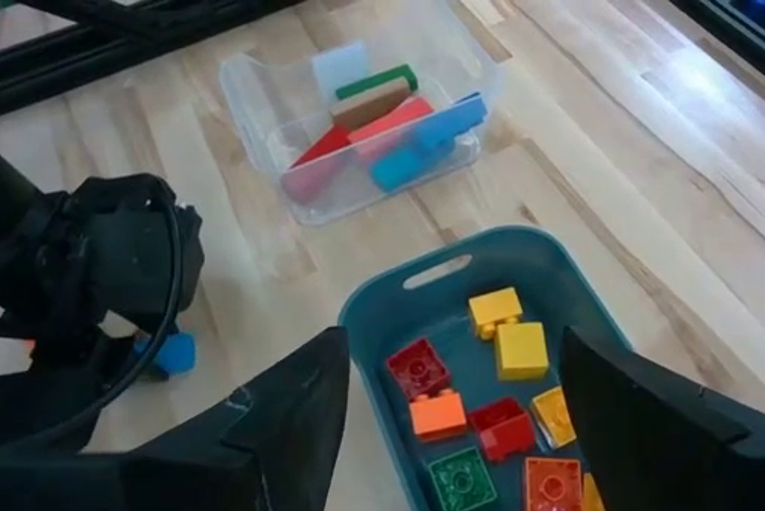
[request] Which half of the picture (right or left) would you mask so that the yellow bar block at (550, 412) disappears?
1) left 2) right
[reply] 2
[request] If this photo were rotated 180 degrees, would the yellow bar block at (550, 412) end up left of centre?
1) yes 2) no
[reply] 1
